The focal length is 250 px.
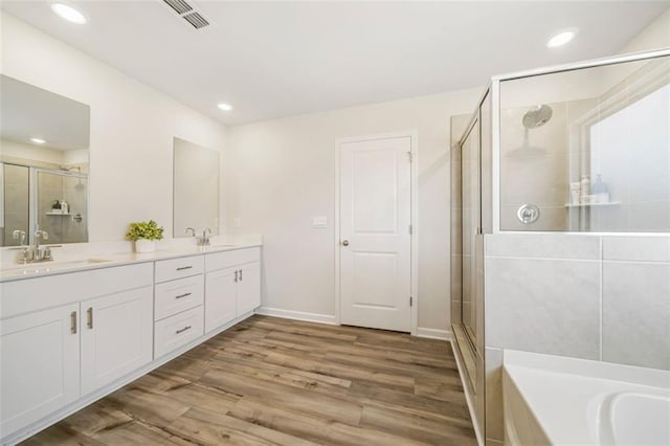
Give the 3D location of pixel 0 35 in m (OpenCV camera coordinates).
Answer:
(-2.04, -1.15, 1.52)

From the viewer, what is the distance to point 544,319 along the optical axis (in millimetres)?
1177

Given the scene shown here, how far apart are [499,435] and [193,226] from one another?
3.10 m

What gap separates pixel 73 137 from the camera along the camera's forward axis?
1.87m

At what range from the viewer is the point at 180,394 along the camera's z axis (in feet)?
5.43

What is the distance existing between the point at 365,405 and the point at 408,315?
1.17 m

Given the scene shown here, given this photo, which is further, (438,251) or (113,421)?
(438,251)

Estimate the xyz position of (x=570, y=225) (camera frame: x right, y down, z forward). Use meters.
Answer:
(1.48, 0.02, 1.57)

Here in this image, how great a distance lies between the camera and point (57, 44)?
1.77m

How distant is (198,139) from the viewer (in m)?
2.93

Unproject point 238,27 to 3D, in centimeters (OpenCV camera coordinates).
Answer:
(-64, -130, 166)

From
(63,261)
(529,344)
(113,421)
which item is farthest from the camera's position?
(63,261)

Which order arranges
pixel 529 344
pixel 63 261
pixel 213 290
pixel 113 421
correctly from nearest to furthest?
pixel 529 344
pixel 113 421
pixel 63 261
pixel 213 290

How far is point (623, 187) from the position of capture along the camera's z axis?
5.08ft

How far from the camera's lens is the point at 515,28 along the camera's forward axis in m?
1.66

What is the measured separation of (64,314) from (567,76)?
3150 millimetres

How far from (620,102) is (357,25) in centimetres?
180

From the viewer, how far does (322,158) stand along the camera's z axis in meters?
2.91

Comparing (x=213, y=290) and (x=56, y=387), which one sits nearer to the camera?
(x=56, y=387)

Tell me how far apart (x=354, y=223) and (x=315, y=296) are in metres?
0.98

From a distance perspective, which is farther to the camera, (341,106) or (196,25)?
(341,106)

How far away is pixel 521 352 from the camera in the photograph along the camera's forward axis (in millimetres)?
1197

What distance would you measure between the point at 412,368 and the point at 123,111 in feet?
10.7
